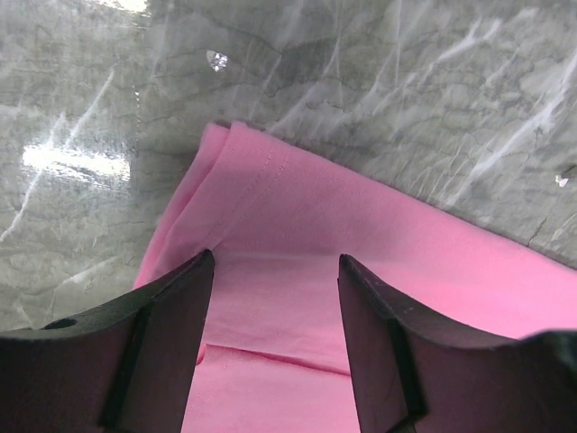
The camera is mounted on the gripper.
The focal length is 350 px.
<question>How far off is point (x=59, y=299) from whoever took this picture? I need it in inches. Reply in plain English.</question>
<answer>Point (x=59, y=299) has a depth from the camera of 5.8 inches.</answer>
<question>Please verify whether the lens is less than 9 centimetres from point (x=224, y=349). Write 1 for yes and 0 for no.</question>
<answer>0</answer>
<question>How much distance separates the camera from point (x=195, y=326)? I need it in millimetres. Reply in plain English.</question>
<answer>Point (x=195, y=326) has a depth from the camera of 126 millimetres.</answer>
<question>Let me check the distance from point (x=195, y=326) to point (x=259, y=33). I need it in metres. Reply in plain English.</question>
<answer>Point (x=195, y=326) and point (x=259, y=33) are 0.104 metres apart.</answer>
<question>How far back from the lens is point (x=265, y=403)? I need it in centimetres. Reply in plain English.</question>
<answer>The estimated depth of point (x=265, y=403) from the camera is 20.8 centimetres.</answer>
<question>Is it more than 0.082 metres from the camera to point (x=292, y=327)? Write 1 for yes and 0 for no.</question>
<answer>1</answer>
